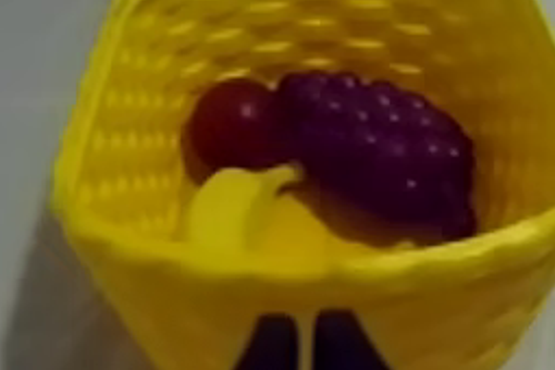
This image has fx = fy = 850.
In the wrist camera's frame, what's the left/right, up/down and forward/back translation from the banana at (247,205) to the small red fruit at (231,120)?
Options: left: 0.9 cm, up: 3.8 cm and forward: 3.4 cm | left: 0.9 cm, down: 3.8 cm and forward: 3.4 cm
left: 0.9 cm, up: 3.8 cm and forward: 3.4 cm
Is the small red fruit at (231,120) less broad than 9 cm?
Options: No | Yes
Yes
